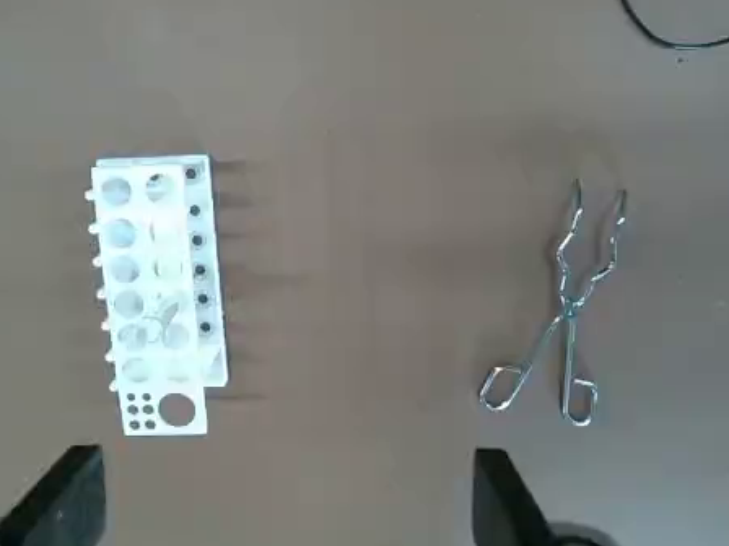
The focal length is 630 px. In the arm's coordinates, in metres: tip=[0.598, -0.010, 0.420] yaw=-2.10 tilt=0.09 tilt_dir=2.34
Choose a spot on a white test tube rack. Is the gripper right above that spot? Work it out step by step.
White test tube rack: pixel (160, 293)
Where the gripper would land: (336, 211)
Offset right in the picture ≈ -0.136 m
Offset up in the picture ≈ -0.051 m
Picture right, in the arm's axes = (cos(yaw), sin(yaw)) = (cos(-2.10), sin(-2.10)) = (-0.505, -0.863)
Picture up, in the arm's axes = (-sin(yaw), cos(yaw)) = (0.863, -0.505)
Move = offset right × picture right + offset up × picture up = -0.136 × (-0.505, -0.863) + (-0.051) × (0.863, -0.505) = (0.025, 0.143) m
Goal = tip + move = (0.598, -0.010) + (0.025, 0.143) = (0.623, 0.133) m
Length of the move = √(0.025² + 0.143²) = 0.145 m
Lined up (within 0.02 m)? 0.145 ≥ 0.02, so no
